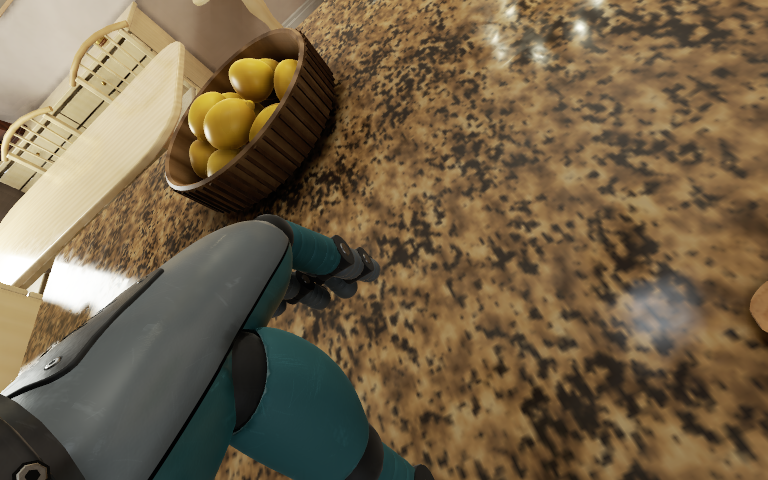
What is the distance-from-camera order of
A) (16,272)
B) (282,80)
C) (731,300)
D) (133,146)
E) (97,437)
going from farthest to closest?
(16,272) > (133,146) > (282,80) > (731,300) > (97,437)

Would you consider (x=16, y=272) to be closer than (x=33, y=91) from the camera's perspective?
Yes

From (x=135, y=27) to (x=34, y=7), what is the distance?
0.687 m

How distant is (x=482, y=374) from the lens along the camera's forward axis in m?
0.290

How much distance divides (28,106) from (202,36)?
4.505ft

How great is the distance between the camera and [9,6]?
2550 millimetres

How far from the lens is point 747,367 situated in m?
0.215

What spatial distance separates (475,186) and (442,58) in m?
0.200

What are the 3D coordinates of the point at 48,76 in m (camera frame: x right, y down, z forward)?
(-2.380, -1.160, 2.876)

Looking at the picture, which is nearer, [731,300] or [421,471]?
[421,471]

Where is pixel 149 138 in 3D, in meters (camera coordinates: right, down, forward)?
(-0.886, -0.383, 1.532)

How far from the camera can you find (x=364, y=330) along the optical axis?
36.6cm

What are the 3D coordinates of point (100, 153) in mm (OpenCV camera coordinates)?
(-1286, -392, 1840)

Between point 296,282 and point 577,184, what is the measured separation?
0.758 feet

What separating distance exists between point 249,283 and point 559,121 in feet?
1.074

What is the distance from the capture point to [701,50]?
1.007 ft

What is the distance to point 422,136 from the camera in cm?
43.8

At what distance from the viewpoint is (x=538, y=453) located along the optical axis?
0.821ft

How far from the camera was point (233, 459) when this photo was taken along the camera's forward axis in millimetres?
384

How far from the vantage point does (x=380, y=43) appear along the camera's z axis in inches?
22.57

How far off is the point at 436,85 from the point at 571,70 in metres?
0.148

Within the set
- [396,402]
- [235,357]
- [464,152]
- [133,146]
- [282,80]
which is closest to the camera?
[235,357]

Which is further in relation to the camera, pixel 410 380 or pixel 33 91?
pixel 33 91
